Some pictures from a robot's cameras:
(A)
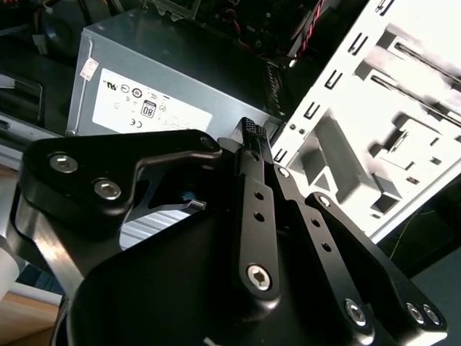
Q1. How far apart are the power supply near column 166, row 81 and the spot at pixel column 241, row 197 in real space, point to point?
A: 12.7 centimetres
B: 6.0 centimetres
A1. A: 12.7 centimetres

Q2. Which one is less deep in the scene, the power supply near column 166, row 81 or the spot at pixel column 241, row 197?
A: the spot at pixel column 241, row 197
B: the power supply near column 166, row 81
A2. A: the spot at pixel column 241, row 197

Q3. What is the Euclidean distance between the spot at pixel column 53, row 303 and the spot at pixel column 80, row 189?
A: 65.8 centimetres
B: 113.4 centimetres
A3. B: 113.4 centimetres

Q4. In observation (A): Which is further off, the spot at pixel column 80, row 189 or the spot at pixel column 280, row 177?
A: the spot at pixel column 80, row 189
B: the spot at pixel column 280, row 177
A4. B: the spot at pixel column 280, row 177

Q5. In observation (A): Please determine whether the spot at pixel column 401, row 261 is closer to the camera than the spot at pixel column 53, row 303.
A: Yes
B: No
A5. B: No

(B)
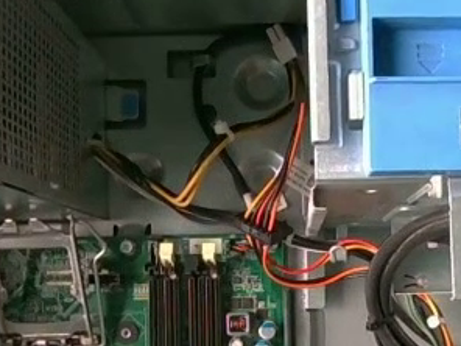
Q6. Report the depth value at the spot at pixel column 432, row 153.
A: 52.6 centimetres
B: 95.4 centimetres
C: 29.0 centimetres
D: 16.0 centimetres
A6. D: 16.0 centimetres

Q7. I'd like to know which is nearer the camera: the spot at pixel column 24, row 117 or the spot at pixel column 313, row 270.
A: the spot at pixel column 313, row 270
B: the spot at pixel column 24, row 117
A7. B: the spot at pixel column 24, row 117

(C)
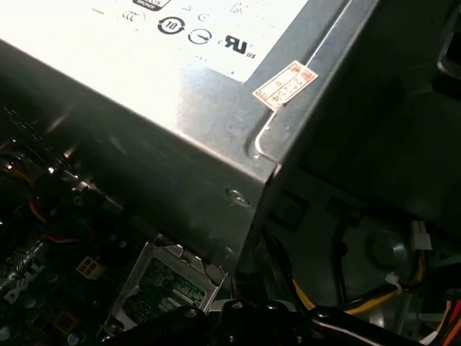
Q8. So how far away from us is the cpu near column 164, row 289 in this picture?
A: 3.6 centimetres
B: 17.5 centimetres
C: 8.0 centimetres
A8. B: 17.5 centimetres

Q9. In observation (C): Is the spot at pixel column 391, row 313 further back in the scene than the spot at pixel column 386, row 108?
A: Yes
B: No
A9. A: Yes

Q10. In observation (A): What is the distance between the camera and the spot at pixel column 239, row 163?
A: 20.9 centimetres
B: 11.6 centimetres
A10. B: 11.6 centimetres

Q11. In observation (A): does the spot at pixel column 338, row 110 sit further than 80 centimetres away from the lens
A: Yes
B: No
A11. B: No

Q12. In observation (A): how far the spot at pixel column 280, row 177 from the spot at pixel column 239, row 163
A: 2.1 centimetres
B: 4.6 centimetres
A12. A: 2.1 centimetres

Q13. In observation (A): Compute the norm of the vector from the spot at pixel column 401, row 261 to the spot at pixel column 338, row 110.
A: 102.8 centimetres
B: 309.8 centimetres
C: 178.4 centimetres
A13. C: 178.4 centimetres

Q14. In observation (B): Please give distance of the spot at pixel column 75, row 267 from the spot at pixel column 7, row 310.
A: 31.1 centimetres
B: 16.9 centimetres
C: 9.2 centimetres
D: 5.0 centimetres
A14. D: 5.0 centimetres

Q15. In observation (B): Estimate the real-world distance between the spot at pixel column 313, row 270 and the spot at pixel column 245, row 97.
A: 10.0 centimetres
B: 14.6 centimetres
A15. A: 10.0 centimetres

